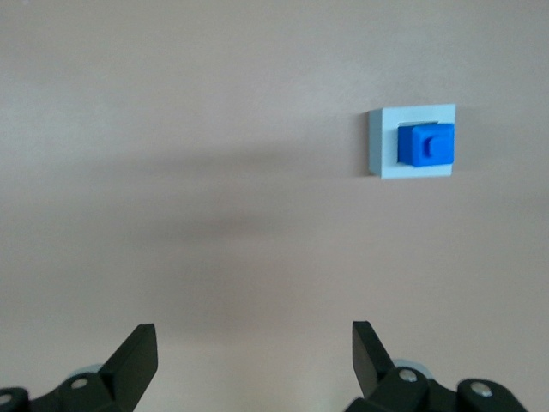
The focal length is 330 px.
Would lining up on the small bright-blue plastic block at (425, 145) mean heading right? Yes.
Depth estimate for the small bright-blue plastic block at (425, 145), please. About 376 mm from the camera.
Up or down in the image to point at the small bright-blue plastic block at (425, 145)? Move the hand up.
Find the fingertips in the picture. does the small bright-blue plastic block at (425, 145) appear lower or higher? The small bright-blue plastic block at (425, 145) is higher in the picture.
